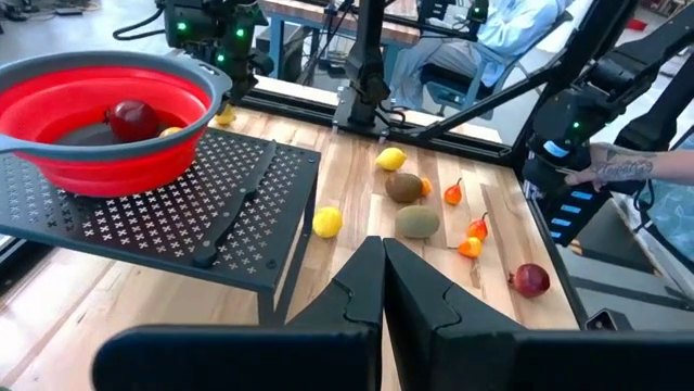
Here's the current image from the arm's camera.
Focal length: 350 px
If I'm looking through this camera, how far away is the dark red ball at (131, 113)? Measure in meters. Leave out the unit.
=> 0.375
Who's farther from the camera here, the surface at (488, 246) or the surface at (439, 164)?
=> surface at (439, 164)
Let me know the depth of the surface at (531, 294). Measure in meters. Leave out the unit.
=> 0.505
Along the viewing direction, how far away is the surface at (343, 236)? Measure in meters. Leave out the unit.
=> 0.544
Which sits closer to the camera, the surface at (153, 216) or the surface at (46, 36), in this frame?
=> surface at (153, 216)
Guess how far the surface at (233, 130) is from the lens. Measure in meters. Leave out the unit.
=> 0.711
